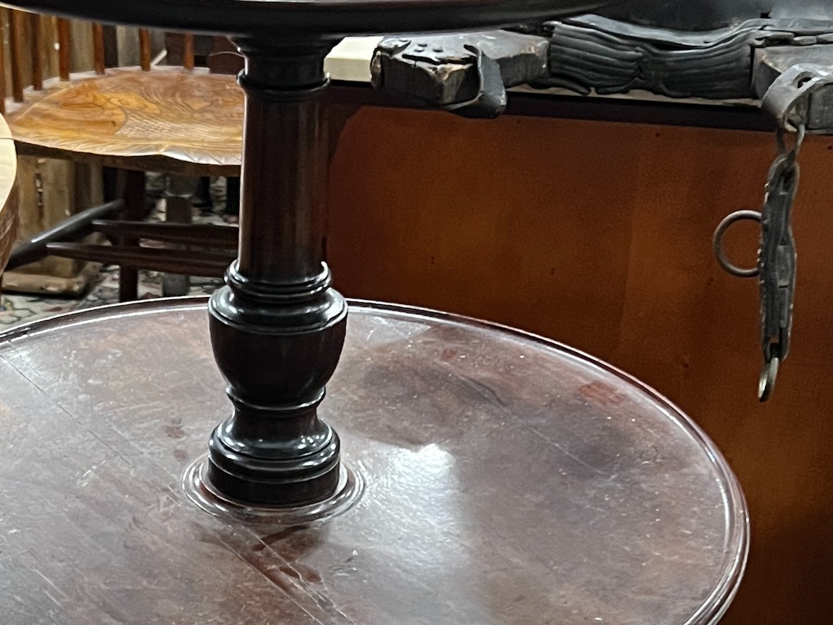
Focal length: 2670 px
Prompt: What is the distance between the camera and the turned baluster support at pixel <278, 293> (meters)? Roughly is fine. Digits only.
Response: 1.6

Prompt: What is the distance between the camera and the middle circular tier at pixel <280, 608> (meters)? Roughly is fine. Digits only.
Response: 1.6

